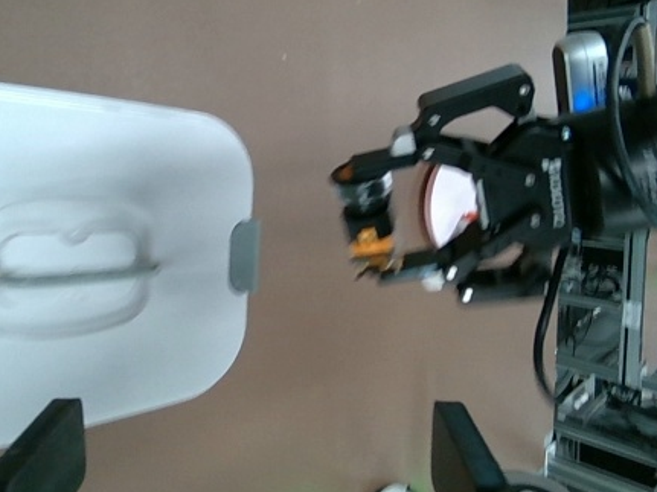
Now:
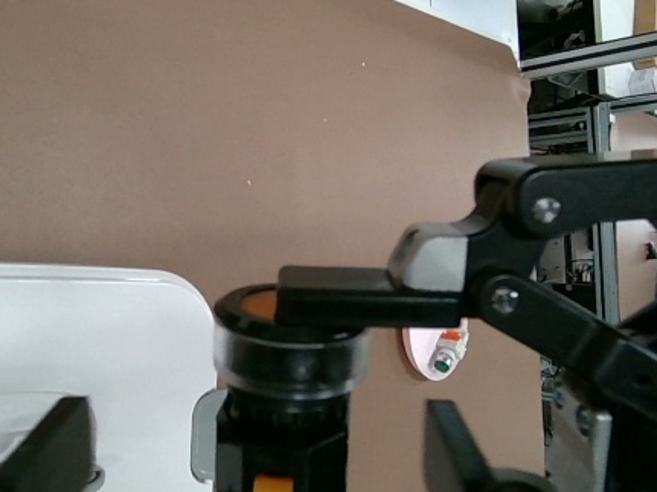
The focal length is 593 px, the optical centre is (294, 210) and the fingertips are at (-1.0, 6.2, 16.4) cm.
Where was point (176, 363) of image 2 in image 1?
[217, 191]
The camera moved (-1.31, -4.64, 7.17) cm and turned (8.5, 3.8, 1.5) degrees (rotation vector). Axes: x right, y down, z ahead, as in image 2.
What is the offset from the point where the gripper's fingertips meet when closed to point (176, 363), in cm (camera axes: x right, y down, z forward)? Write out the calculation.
In image 1: (217, 191)
Lens distortion: small
Without the rotation = (217, 191) rotated by (-8.5, -3.8, -1.5) degrees = (177, 282)
Shift in y = 282 - 363 = -81 px
Pixels from centre = 282 - 210 = 72 px
Depth = (focal length * move down - pixels from centre * move ahead) / shift = (593 * (-4.64) - 72 * 7.17) / (-81) = (-2751.52 - 516.24) / (-81) = -3267.76 / (-81) = 40.3 cm
Right of the camera = (x - centre x) * depth / focal length = (176 - 294) * 40.3 / 593 = -8.0 cm
Down from the camera = (y - centre y) * depth / focal length = (363 - 210) * 40.3 / 593 = 10.4 cm
Offset = (right, down, depth) - fingertips = (-8.0, 10.4, 40.3) - (-1.0, 6.2, 16.4) = (-7.0, 4.2, 23.9) cm
Between the fingers? no
